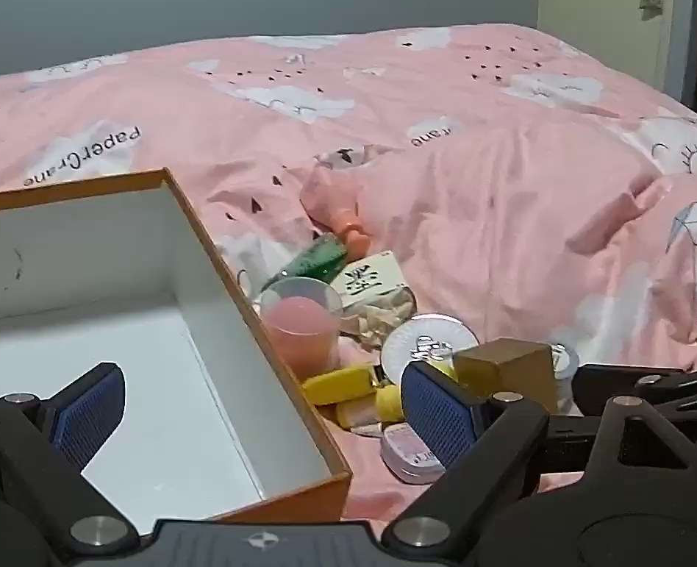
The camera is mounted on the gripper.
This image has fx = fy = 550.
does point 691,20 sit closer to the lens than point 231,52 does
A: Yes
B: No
B: No
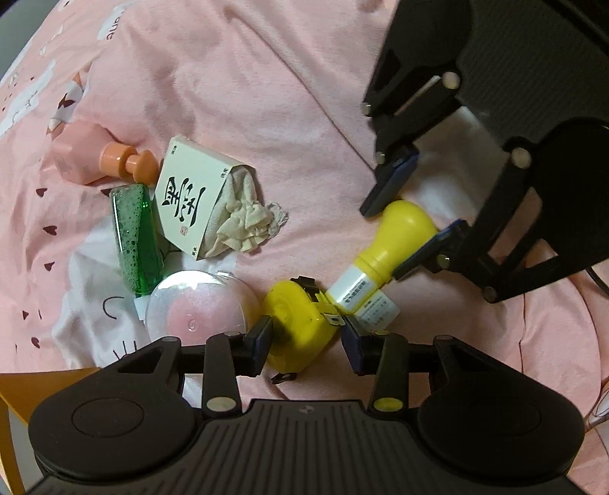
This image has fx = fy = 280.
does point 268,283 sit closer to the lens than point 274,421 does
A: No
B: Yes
A: No
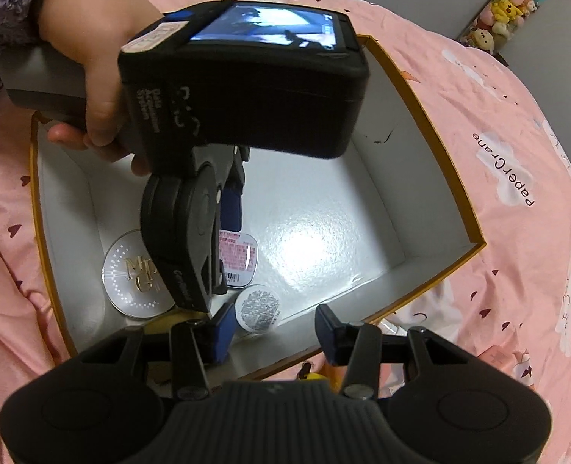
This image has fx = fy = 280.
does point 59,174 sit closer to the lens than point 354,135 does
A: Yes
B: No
A: Yes
